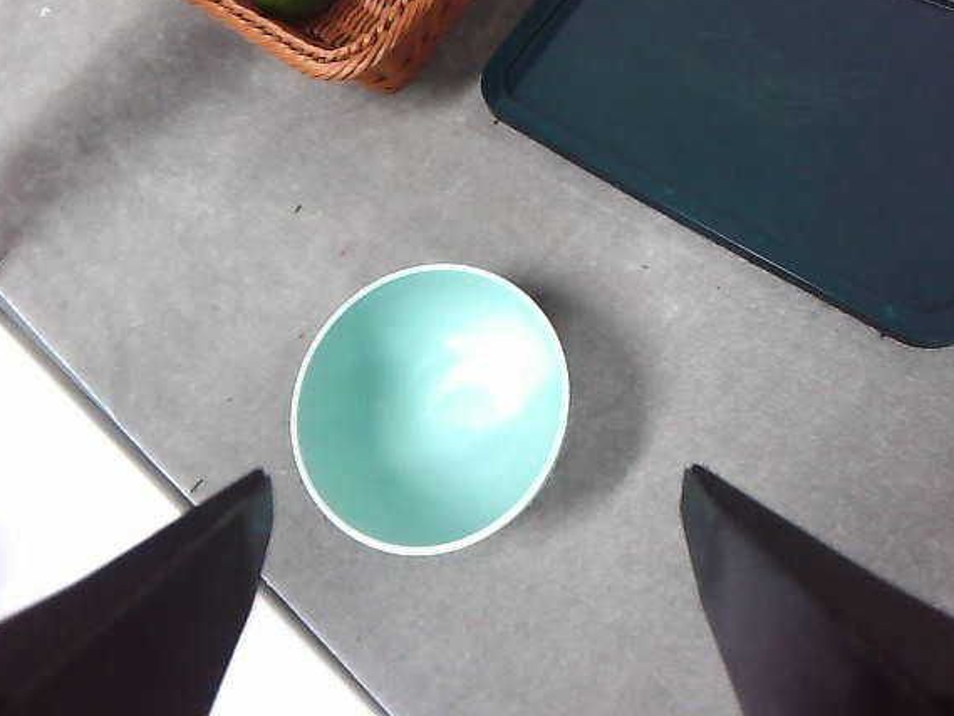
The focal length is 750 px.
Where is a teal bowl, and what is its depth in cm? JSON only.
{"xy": [431, 408], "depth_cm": 36.2}
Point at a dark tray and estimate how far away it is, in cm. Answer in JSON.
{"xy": [765, 98], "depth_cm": 36.9}
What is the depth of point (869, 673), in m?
0.07
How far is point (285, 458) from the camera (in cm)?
38.0
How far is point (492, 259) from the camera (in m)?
0.39
